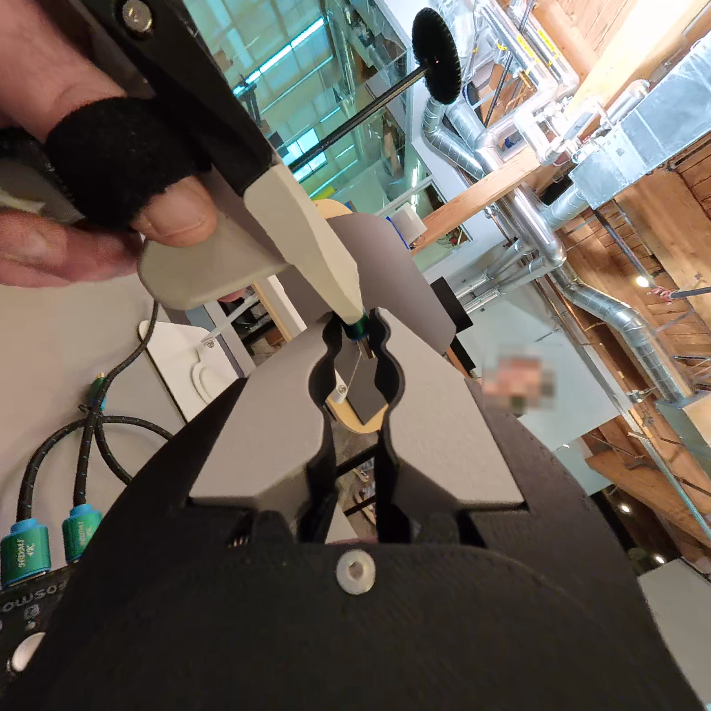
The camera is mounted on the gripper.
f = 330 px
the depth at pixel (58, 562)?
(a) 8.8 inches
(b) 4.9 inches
a
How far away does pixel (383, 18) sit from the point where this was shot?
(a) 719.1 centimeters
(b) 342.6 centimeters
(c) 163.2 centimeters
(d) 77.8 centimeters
b
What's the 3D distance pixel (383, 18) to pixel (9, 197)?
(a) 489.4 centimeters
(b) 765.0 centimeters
a
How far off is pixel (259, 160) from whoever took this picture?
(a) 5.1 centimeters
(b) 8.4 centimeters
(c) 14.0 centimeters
b
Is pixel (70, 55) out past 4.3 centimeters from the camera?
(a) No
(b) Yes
b
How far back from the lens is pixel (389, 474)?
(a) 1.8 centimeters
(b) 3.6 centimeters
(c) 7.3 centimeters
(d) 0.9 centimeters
c
